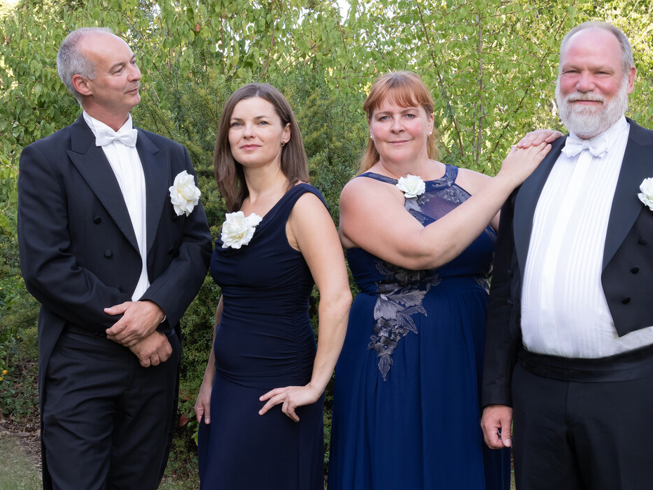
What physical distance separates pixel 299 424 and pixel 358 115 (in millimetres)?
2940

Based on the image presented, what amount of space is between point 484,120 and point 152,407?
3.58m

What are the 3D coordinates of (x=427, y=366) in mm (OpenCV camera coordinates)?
(424, 513, 3013)

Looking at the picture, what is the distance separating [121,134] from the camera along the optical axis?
3.14 m

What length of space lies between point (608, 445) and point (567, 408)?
0.17 meters

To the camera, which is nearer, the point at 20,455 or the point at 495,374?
the point at 495,374

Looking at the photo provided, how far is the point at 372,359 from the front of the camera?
311 centimetres

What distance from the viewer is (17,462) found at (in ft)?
17.5

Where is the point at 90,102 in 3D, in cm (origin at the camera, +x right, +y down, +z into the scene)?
(-103, -62, 316)

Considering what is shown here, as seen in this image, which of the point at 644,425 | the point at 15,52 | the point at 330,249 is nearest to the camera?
the point at 644,425

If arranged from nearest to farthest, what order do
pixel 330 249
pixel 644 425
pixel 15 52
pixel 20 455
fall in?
pixel 644 425
pixel 330 249
pixel 20 455
pixel 15 52

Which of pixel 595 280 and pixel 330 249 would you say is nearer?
pixel 595 280

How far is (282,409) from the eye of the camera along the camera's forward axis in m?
2.86

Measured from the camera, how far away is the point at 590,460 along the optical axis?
239cm

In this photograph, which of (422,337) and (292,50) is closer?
(422,337)

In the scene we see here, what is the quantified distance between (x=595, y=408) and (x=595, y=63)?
1.21m

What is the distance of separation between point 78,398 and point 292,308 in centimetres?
92

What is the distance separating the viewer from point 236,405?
291cm

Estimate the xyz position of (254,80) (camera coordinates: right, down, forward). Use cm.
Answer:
(-51, -118, 515)

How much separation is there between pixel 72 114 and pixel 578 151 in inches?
206

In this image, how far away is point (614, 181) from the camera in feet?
8.11

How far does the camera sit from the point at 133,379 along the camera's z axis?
3.03m

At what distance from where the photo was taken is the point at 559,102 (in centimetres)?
265
